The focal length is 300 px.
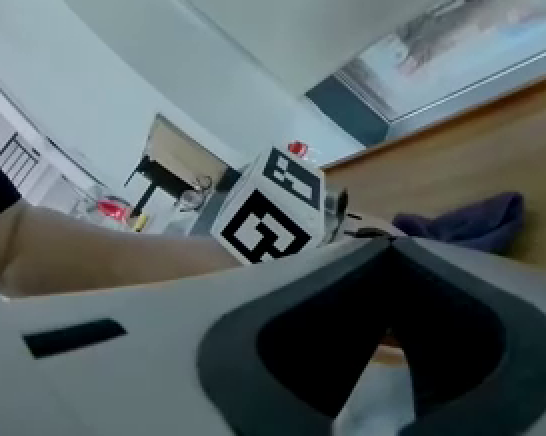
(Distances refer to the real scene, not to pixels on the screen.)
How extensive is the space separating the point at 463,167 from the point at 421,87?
71.3 cm

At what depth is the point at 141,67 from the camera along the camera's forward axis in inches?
25.43

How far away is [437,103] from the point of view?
0.746 m

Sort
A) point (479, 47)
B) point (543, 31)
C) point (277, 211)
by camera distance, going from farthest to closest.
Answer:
1. point (479, 47)
2. point (543, 31)
3. point (277, 211)

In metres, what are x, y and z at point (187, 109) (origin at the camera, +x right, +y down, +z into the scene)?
(-0.203, -0.228, 0.690)

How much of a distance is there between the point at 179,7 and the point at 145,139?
46.0 cm

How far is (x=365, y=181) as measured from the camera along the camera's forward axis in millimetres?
493

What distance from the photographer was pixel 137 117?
88.4 cm

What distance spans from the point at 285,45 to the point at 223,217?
54.5 cm

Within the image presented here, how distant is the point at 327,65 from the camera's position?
0.617m

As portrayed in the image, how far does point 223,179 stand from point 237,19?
1.212 ft

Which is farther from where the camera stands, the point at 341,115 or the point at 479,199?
the point at 341,115

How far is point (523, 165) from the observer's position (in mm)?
234

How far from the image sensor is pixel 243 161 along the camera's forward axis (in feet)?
2.465

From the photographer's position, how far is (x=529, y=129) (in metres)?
0.237

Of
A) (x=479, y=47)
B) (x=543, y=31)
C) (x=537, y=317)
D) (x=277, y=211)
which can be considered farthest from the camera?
(x=479, y=47)

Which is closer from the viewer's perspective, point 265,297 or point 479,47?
point 265,297

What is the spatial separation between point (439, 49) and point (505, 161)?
77.9cm

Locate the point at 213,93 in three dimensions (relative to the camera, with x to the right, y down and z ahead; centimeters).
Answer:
(-15.5, -28.0, 71.2)

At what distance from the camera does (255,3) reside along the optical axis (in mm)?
564

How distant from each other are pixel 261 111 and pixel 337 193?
555 millimetres

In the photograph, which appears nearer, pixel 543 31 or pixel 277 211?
pixel 277 211

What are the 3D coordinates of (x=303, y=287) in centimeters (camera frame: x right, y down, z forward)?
(0.7, 1.8, 8.6)
